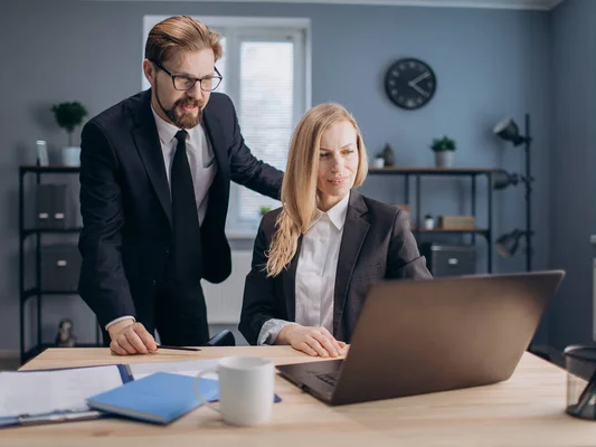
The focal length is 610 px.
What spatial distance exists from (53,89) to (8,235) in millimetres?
1035

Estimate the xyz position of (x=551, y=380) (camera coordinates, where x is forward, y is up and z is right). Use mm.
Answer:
(1059, -271, 438)

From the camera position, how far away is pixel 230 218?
4.39 meters

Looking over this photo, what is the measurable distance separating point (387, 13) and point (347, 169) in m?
3.02

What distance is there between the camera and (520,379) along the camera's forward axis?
1059 millimetres

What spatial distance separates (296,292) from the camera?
1.56m

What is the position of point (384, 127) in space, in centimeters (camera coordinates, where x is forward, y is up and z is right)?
(424, 66, 60)

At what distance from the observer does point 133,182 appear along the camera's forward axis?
1707 millimetres

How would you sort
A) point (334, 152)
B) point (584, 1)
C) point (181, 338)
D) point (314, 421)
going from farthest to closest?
1. point (584, 1)
2. point (181, 338)
3. point (334, 152)
4. point (314, 421)

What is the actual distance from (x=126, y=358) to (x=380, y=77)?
3430 mm

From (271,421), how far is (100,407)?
0.23 m

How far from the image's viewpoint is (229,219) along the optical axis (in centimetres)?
439

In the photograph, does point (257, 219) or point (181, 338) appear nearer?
point (181, 338)

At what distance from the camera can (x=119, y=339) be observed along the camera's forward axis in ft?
4.05

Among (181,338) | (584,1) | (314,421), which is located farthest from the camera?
(584,1)

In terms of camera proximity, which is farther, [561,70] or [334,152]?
[561,70]

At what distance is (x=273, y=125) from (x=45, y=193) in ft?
5.22

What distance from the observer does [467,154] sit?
4.30 metres

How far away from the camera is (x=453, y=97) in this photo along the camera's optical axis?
4282 millimetres

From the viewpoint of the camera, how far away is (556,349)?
4297 millimetres

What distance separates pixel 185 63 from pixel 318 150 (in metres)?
0.42

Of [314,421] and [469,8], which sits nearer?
[314,421]

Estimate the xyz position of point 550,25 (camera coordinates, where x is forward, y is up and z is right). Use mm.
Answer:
(4317, 1398, 1780)
